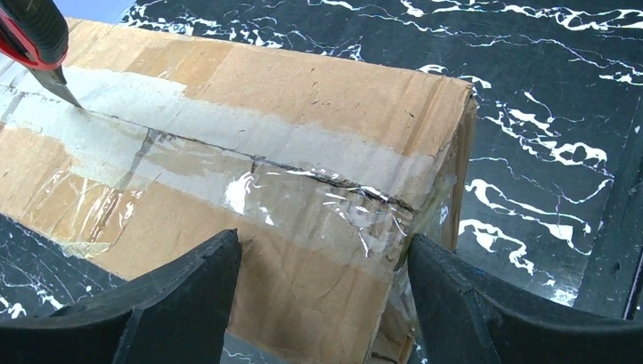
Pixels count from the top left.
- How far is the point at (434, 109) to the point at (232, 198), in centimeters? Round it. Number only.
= 9
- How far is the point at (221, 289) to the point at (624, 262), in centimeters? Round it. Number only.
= 33
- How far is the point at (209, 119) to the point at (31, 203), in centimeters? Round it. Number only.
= 10
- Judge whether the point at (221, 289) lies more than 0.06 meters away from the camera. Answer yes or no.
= yes
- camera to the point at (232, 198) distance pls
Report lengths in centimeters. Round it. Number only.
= 16
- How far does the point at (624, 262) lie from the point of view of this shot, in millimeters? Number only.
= 302
